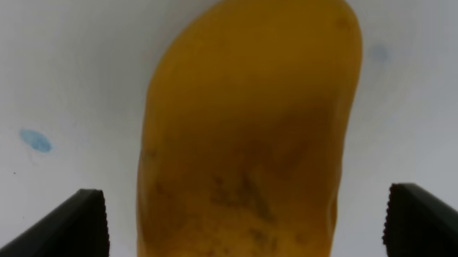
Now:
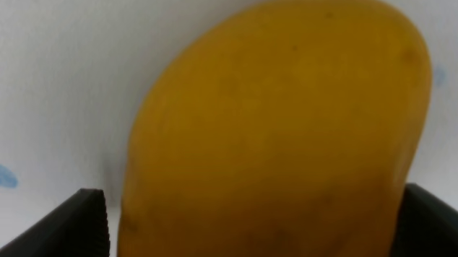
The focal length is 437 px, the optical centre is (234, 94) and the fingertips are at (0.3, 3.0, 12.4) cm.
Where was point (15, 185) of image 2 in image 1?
[49, 150]
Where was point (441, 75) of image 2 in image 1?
[382, 51]
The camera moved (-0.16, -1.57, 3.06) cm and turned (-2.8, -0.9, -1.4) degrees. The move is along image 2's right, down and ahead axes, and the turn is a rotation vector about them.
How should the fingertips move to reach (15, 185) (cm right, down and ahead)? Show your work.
Same point in image 1: (49, 150)
Lens distortion: small
Corrected for the turn = (49, 150) rotated by (2.8, 0.9, 1.4) degrees = (57, 124)
Disparity in y = 124 - 185 = -61 px
Pixels from centre = 124 - 94 = 30 px
Depth = (focal length * move down - pixels from centre * move ahead) / disparity = (437 * (-1.57) - 30 * 3.06) / (-61) = (-686.09 - 91.8) / (-61) = -777.89 / (-61) = 12.8 cm
Right of the camera = (x - centre x) * depth / focal length = (15 - 234) * 12.8 / 437 = -6.4 cm
Down from the camera = (y - centre y) * depth / focal length = (185 - 94) * 12.8 / 437 = 2.7 cm
From the fingertips = (right, down, depth) - fingertips = (-6.4, 2.7, 12.8) - (0.3, 3.0, 12.4) = (-6.7, -0.3, 0.4) cm
If I closed now, would that point be between the fingertips? no
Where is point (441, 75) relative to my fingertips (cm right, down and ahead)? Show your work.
Same point in image 1: (382, 51)
Lens distortion: small
Corrected for the turn = (382, 51) rotated by (2.8, 0.9, 1.4) degrees = (392, 33)
Disparity in x = 392 - 441 = -49 px
Pixels from centre = 392 - 234 = 158 px
Depth = (focal length * move right - pixels from centre * move ahead) / disparity = (437 * (-0.16) - 158 * 3.06) / (-49) = (-69.92 - 483.48) / (-49) = -553.4 / (-49) = 11.3 cm
Right of the camera = (x - centre x) * depth / focal length = (441 - 234) * 11.3 / 437 = 5.4 cm
Down from the camera = (y - centre y) * depth / focal length = (75 - 94) * 11.3 / 437 = -0.5 cm
From the fingertips = (right, down, depth) - fingertips = (5.4, -0.5, 11.3) - (0.3, 3.0, 12.4) = (5.1, -3.5, -1.1) cm
If I closed now, would that point be between the fingertips? no
